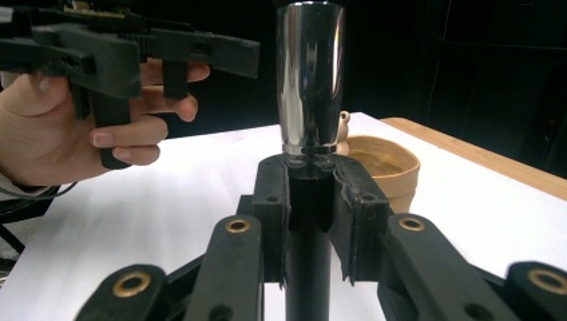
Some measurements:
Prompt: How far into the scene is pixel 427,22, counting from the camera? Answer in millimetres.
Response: 1238 mm

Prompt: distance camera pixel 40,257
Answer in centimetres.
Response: 23.5 cm

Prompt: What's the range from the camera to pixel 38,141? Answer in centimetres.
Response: 20.7 cm

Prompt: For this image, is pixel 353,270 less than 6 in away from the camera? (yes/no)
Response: yes

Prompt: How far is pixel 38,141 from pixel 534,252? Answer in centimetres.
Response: 39.3 cm

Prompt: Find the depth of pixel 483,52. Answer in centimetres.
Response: 114.3 cm

